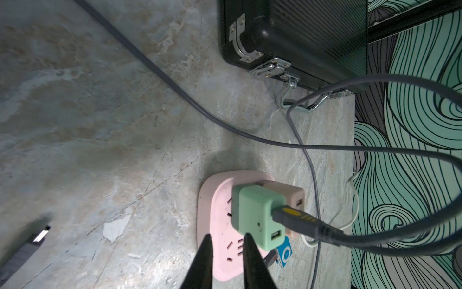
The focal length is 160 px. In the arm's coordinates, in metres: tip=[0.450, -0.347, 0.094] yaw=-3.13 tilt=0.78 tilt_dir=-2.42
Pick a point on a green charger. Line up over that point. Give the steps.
Green charger: pixel (259, 217)
Spot straight below the gripper: (178, 202)
Gap right in the image ≈ 0.041 m
Gap up in the image ≈ -0.001 m
Image right, in the arm's axes = (cos(yaw), sin(yaw)) = (cos(-3.13), sin(-3.13)) = (-1.000, -0.012)
Image up, in the arm's axes = (-sin(yaw), cos(yaw)) = (0.012, -1.000)
Move = gap right * image right + gap up * image up = 0.041 * (-1.000, -0.012) + (-0.001) * (0.012, -1.000) = (-0.041, 0.001) m
Target = tip + move = (0.450, -0.347) + (-0.041, 0.001) = (0.409, -0.346) m
Length of the move = sqrt((-0.041)^2 + 0.001^2) = 0.041 m
Already lined up (within 0.02 m)? 0.041 >= 0.02, so no
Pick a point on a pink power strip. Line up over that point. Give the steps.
Pink power strip: pixel (215, 220)
Spot straight below the gripper: (178, 202)
Gap right in the image ≈ 0.024 m
Gap up in the image ≈ -0.012 m
Image right, in the arm's axes = (cos(yaw), sin(yaw)) = (cos(-3.13), sin(-3.13)) = (-1.000, -0.012)
Image up, in the arm's axes = (-sin(yaw), cos(yaw)) = (0.012, -1.000)
Move = gap right * image right + gap up * image up = 0.024 * (-1.000, -0.012) + (-0.012) * (0.012, -1.000) = (-0.024, 0.012) m
Target = tip + move = (0.450, -0.347) + (-0.024, 0.012) = (0.426, -0.335) m
Length of the move = sqrt((-0.024)^2 + 0.012^2) = 0.027 m
Already lined up (within 0.02 m)? 0.027 >= 0.02, so no
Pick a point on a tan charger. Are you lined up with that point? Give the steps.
Tan charger: pixel (296, 195)
Spot straight below the gripper: (178, 202)
Gap right in the image ≈ 0.078 m
Gap up in the image ≈ 0.011 m
Image right, in the arm's axes = (cos(yaw), sin(yaw)) = (cos(-3.13), sin(-3.13)) = (-1.000, -0.012)
Image up, in the arm's axes = (-sin(yaw), cos(yaw)) = (0.012, -1.000)
Move = gap right * image right + gap up * image up = 0.078 * (-1.000, -0.012) + 0.011 * (0.012, -1.000) = (-0.078, -0.012) m
Target = tip + move = (0.450, -0.347) + (-0.078, -0.012) = (0.372, -0.359) m
Length of the move = sqrt((-0.078)^2 + (-0.012)^2) = 0.079 m
Lined up (within 0.02 m)? 0.079 >= 0.02, so no
